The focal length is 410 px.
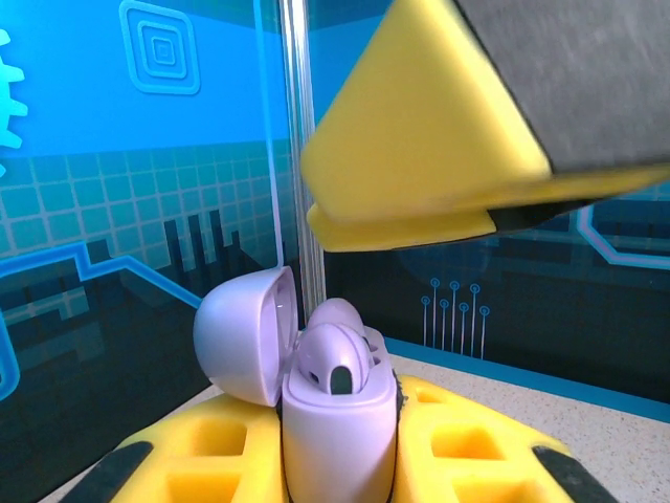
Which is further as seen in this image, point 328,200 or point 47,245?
point 47,245

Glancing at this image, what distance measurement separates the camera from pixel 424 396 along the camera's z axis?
0.078 m

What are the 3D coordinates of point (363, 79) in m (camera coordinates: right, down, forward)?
(0.005, -0.027, 0.064)

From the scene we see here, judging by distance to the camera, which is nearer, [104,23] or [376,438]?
[376,438]

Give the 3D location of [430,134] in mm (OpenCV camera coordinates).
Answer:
(14, -17, 60)

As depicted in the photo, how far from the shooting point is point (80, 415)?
52.5 centimetres

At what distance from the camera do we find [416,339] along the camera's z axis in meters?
0.815

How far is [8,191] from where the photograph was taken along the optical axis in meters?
0.443

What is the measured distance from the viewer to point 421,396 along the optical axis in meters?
0.078

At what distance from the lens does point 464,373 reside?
2.274 feet

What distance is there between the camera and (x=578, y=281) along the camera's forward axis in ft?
2.051

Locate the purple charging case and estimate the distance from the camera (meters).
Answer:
(337, 418), 0.062 meters

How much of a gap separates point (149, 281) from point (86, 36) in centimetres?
32.4

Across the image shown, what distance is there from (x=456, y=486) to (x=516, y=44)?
6.1 cm

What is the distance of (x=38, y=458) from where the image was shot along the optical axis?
489mm

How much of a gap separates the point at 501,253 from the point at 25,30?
705 millimetres

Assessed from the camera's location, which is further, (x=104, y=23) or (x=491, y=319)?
(x=491, y=319)

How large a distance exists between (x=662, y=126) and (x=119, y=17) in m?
0.636
